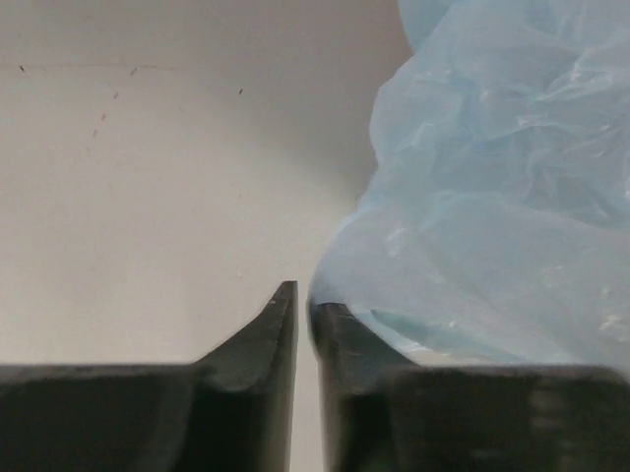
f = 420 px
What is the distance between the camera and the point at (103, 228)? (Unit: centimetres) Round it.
25
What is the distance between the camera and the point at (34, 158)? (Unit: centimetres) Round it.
23
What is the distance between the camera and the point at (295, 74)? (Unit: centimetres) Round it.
31
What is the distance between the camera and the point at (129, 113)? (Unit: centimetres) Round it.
25
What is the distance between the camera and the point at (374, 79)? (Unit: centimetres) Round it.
34
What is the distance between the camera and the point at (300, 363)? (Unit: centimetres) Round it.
10
